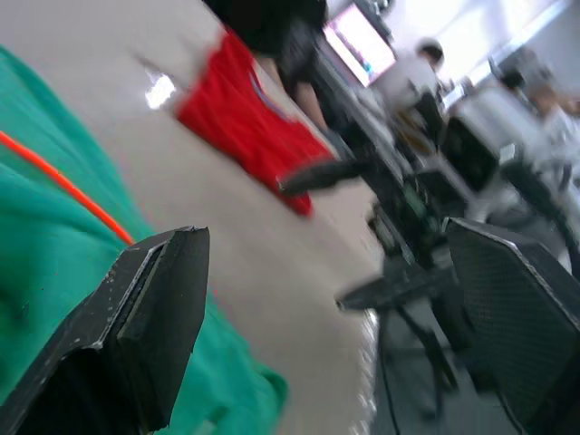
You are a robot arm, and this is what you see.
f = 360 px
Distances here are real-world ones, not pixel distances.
[request] Please give distance of the point at column 237, row 90 from the point at column 335, row 159. Tell me briefly.
[reply] 304 millimetres
[request] How far does the point at column 335, row 159 lie from the point of view of this shot? Answer in a sentence.
[reply] Its depth is about 246 millimetres.
[request] Depth to the point at column 237, row 90, please. Tell me briefly.
[reply] Depth: 497 millimetres.
[request] Give the depth of the point at column 119, row 73 relative to the camera. Answer in a sentence.
[reply] That's 359 millimetres.
[request] Distance of the point at column 206, row 239 from the lens? Tell me briefly.
[reply] Depth: 102 millimetres.
[request] What's the range from the camera to the point at column 272, row 140? Tell me briefly.
[reply] Somewhere near 475 millimetres.
[request] Check if the point at column 274, row 131 is closer to camera than the point at column 469, row 257. Answer yes or no.
[reply] no
[request] what's the real distance the point at column 469, row 257 to the point at column 206, row 239
Tell me briefly.
[reply] Close to 71 millimetres.
